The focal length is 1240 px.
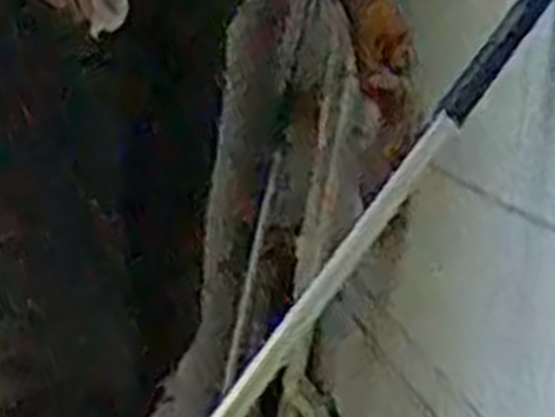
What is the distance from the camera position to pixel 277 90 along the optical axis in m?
1.681

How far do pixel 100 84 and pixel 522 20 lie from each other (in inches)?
17.71

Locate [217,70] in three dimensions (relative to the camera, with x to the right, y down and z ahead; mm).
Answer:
(-72, -166, 1489)

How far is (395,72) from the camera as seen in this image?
1727mm

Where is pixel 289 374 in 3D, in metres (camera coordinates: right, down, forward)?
(0.016, 0.233, 1.768)

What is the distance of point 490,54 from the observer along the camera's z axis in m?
1.068

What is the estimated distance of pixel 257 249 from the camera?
1925 mm

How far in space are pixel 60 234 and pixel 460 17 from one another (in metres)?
0.508

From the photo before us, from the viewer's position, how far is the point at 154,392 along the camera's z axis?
155.2 centimetres

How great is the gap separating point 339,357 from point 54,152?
557 mm

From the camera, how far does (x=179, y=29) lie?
1.400m

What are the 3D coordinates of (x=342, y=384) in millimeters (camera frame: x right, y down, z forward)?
(88, 238, 1703)

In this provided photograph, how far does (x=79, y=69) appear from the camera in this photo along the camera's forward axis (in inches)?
48.42

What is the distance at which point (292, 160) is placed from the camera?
180.4 cm

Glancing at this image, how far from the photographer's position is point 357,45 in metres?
1.648

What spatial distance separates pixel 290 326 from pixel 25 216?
48.3 cm

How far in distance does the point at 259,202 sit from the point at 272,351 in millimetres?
863
